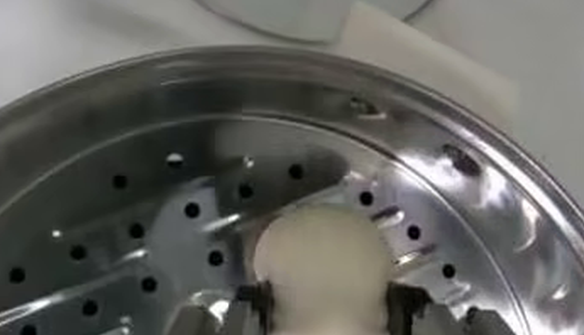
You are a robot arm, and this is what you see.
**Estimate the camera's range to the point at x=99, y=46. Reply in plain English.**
It's about 0.392 m away.

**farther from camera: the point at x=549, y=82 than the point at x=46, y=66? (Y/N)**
Y

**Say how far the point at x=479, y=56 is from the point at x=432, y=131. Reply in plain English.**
Just about 0.262 m.

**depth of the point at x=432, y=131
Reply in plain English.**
Around 0.217 m.

